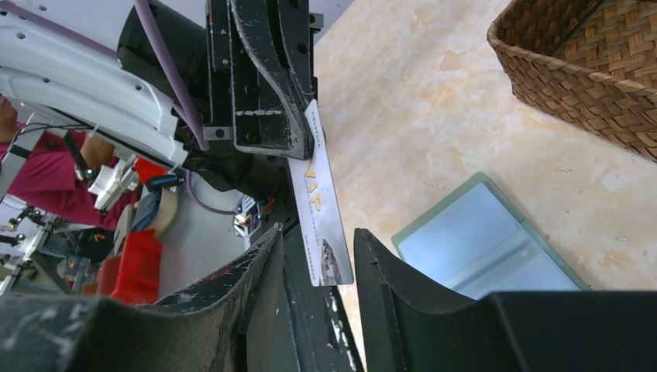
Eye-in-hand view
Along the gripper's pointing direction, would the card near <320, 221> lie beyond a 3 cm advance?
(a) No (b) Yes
a
